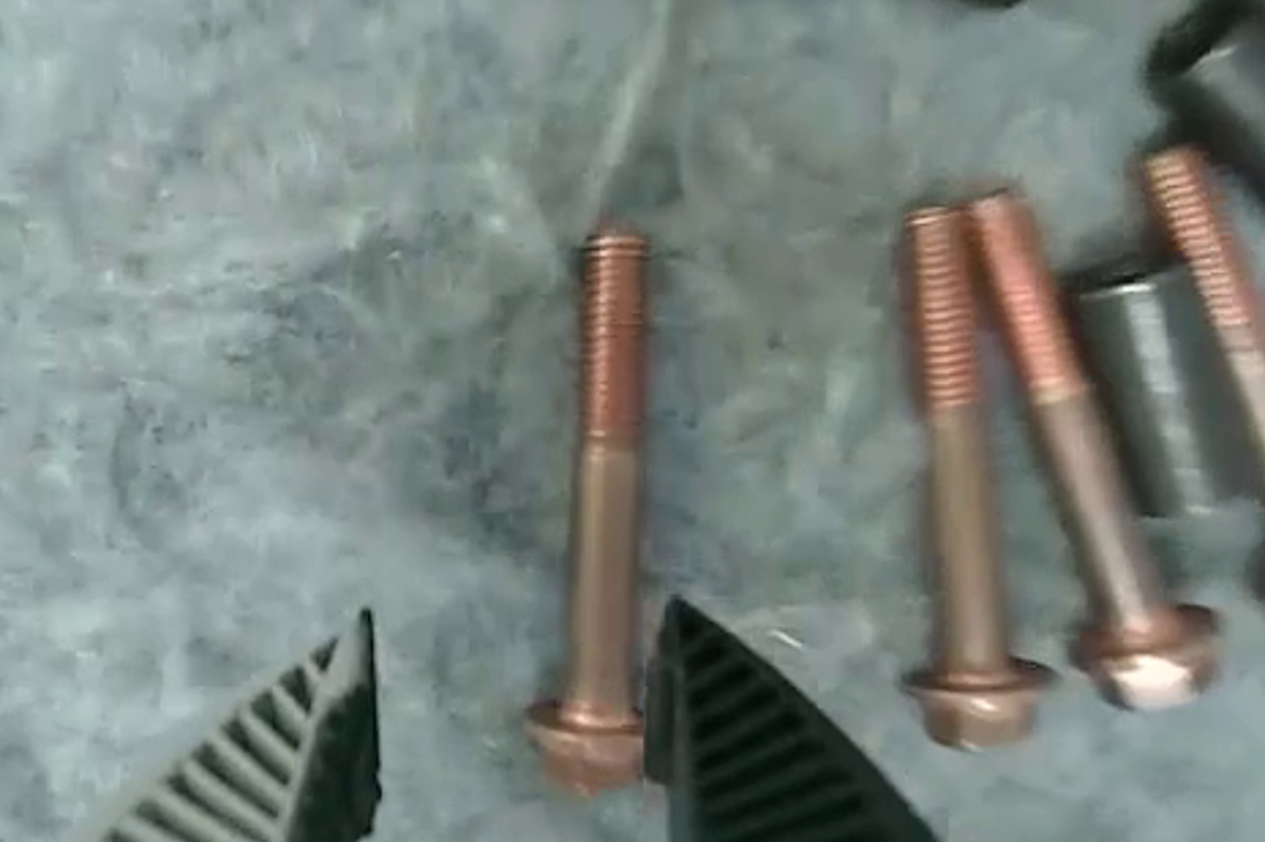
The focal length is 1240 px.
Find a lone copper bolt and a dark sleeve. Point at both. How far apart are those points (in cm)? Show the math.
Lone copper bolt: pixel (601, 486), depth ~ 16.0 cm
Dark sleeve: pixel (1154, 391), depth ~ 16.4 cm
Difference across the image ~ 7.4 cm
Depth difference = 16.4 - 16.0 = 0.4 cm
Straight-line distance = sqrt(difference across the image**2 + depth difference**2) = sqrt(7.4**2 + 0.4**2) = 7.4 cm
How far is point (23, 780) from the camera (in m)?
0.170
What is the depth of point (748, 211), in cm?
16.3
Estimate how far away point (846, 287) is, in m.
0.165
